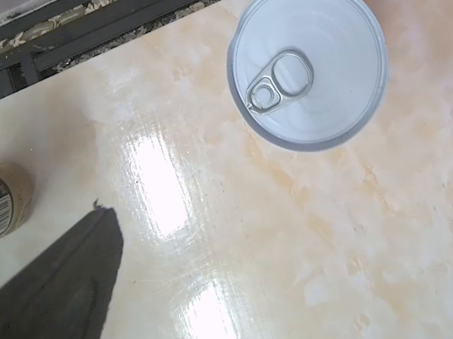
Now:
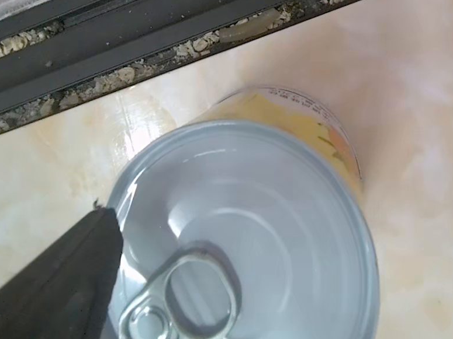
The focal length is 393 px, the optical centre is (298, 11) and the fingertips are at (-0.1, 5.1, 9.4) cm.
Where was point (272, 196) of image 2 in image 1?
[327, 18]
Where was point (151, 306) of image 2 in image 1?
[264, 83]
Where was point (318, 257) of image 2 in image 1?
[354, 46]
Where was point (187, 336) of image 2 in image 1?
[286, 97]
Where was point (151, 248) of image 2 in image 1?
[262, 53]
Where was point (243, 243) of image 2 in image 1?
[313, 44]
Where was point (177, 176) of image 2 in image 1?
[273, 13]
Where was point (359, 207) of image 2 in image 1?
[375, 23]
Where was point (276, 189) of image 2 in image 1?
[328, 13]
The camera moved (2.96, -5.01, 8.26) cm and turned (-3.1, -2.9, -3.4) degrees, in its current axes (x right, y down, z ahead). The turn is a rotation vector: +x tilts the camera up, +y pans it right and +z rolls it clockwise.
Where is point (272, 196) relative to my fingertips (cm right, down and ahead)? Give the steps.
In image 1: (327, 18)
Lens distortion: small
Corrected for the turn = (327, 18) rotated by (3.1, 2.9, 3.4) degrees = (347, -1)
Disparity in y = -1 - 196 = -197 px
Pixels from centre = -1 - 11 = -12 px
Depth = (focal length * move down - pixels from centre * move ahead) / disparity = (393 * (-5.01) - (-12) * 8.26) / (-197) = (-1968.93 - (-99.12)) / (-197) = -1869.81 / (-197) = 9.5 cm
Right of the camera ~ -0.6 cm
Down from the camera ~ 4.2 cm
Offset = (right, down, depth) - fingertips = (-0.6, 4.2, 9.5) - (-0.1, 5.1, 9.4) = (-0.5, -0.9, 0.1) cm
Between the fingers? yes
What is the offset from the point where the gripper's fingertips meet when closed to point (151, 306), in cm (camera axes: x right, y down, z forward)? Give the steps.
In image 1: (264, 83)
Lens distortion: small
Corrected for the turn = (264, 83) rotated by (3.1, 2.9, 3.4) degrees = (281, 59)
Disparity in y = 59 - 306 = -247 px
Pixels from centre = 59 - 11 = 48 px
Depth = (focal length * move down - pixels from centre * move ahead) / disparity = (393 * (-5.01) - 48 * 8.26) / (-247) = (-1968.93 - 396.48) / (-247) = -2365.41 / (-247) = 9.6 cm
Right of the camera ~ -3.6 cm
Down from the camera ~ 6.8 cm
Offset = (right, down, depth) - fingertips = (-3.6, 6.8, 9.6) - (-0.1, 5.1, 9.4) = (-3.5, 1.7, 0.2) cm
Between the fingers? maybe
